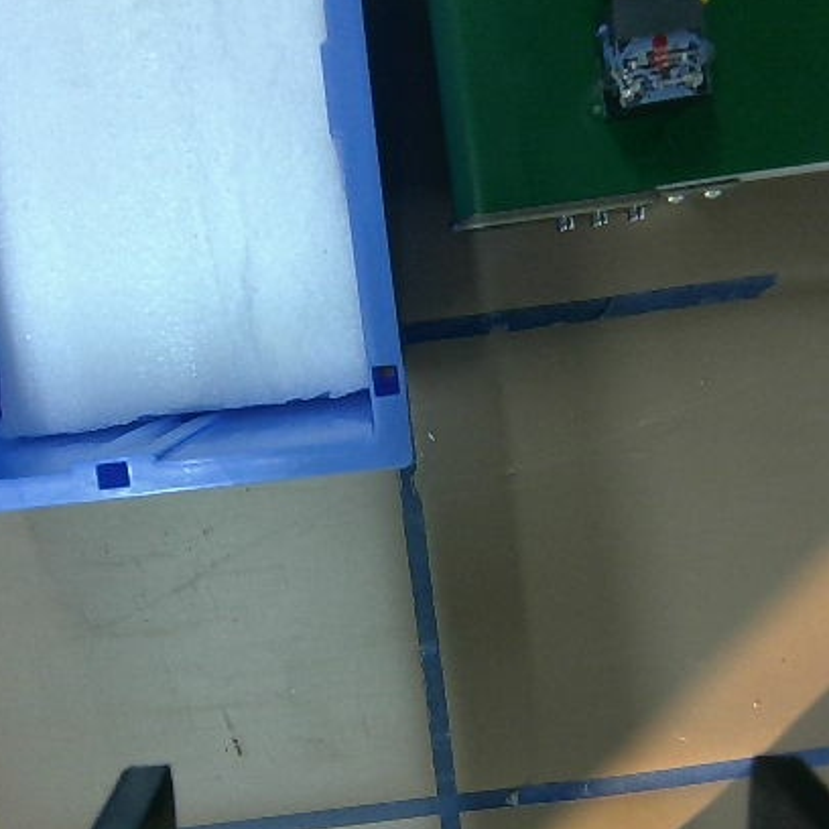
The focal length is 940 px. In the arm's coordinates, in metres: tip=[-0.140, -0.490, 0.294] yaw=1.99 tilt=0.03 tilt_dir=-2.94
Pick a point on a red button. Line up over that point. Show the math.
Red button: at (659, 55)
Going straight down, the gripper lands at: (408, 517)
Gap right in the image: about 0.096 m
Gap up in the image: about 0.186 m
Image right, in the arm's axes = (cos(yaw), sin(yaw)) = (cos(1.99), sin(1.99)) = (-0.407, 0.913)
Image up, in the arm's axes = (-sin(yaw), cos(yaw)) = (-0.913, -0.407)
Move = gap right * image right + gap up * image up = 0.096 * (-0.407, 0.913) + 0.186 * (-0.913, -0.407) = (-0.209, 0.012) m
Target = tip + move = (-0.140, -0.490) + (-0.209, 0.012) = (-0.349, -0.478) m
Length of the move = sqrt((-0.209)^2 + 0.012^2) = 0.209 m
Lined up already (within 0.02 m)? 0.209 >= 0.02, so no
